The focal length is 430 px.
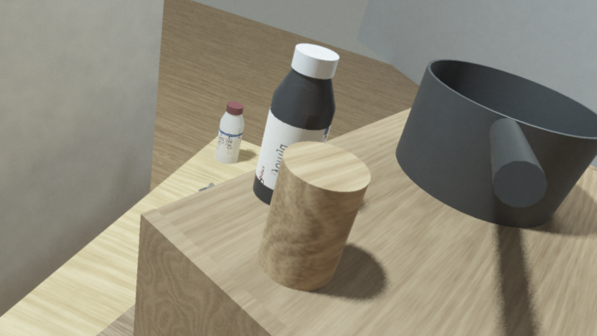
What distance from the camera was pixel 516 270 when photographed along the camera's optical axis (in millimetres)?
335

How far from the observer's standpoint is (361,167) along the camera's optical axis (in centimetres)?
25.5

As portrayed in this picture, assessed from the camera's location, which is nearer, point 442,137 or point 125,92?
point 442,137

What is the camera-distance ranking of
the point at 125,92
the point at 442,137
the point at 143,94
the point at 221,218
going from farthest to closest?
the point at 143,94, the point at 125,92, the point at 442,137, the point at 221,218

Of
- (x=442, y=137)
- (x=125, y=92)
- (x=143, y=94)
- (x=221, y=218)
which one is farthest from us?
(x=143, y=94)

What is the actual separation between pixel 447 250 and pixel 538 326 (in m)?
0.077

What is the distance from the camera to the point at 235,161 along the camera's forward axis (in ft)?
2.715

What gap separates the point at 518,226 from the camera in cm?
38.9

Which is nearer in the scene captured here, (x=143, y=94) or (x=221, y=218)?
(x=221, y=218)

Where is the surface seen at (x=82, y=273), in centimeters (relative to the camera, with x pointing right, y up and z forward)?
(-26.8, -13.1, 53.4)

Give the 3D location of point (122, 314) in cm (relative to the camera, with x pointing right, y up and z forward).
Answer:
(-20.4, -16.9, 49.7)

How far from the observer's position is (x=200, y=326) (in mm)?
279

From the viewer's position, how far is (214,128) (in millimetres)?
2617

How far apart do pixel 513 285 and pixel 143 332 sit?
0.283 m

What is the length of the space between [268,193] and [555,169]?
0.235 m

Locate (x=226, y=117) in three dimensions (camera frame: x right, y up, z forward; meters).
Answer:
(-0.130, 0.092, 0.778)

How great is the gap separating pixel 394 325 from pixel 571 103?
0.328 metres

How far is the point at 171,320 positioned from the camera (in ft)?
0.993

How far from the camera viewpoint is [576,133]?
0.433 metres

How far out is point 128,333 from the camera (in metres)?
0.480

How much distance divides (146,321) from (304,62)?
22.7 cm

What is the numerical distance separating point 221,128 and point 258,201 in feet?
1.572
